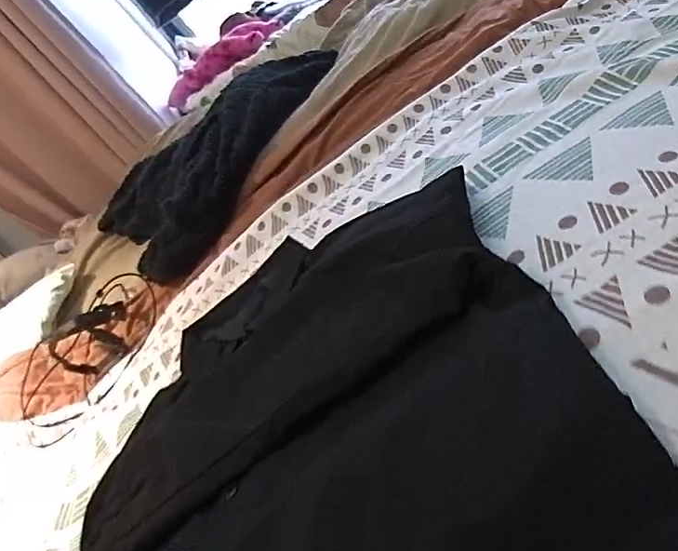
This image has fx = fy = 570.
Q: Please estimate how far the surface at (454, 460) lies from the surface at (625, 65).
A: approximately 42 cm
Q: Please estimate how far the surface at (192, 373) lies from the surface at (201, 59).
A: approximately 145 cm
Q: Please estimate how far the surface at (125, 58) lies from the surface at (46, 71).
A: approximately 32 cm
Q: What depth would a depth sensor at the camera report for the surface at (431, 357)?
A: approximately 34 cm
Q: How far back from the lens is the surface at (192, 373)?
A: approximately 60 cm
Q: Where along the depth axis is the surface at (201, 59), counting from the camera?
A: approximately 175 cm
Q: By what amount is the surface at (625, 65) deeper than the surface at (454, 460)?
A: approximately 22 cm
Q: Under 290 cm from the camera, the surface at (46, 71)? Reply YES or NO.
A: YES
